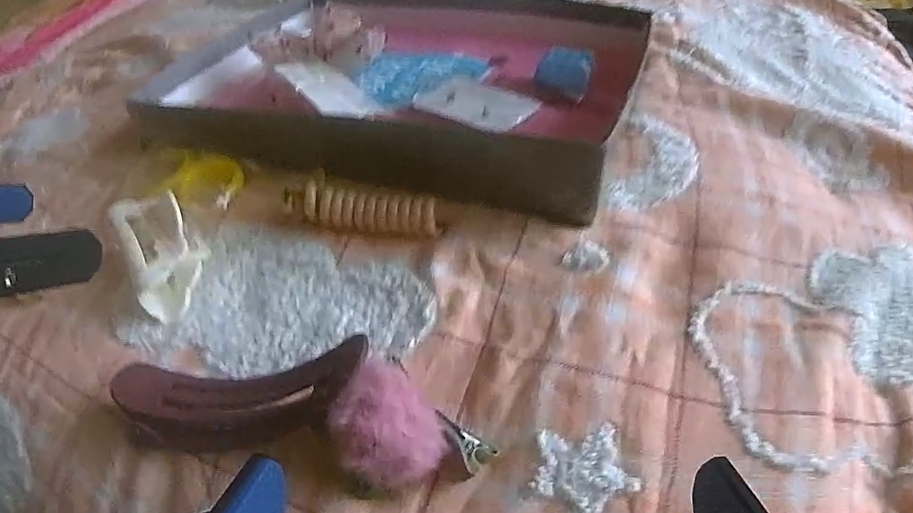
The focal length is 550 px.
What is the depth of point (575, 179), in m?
0.224
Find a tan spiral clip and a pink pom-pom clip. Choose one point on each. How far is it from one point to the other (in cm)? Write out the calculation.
Tan spiral clip: pixel (360, 208), depth ≈ 24.1 cm
Pink pom-pom clip: pixel (387, 436), depth ≈ 15.3 cm
Difference across the image ≈ 8.8 cm
Depth difference = 24.1 - 15.3 = 8.8 cm
Total distance = √(difference across the image² + depth difference²) = √(8.8² + 8.8²) = 12.4 cm
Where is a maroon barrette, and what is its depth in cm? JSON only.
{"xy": [235, 396], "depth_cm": 17.9}
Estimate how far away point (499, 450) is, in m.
0.176
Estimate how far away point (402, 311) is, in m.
0.217
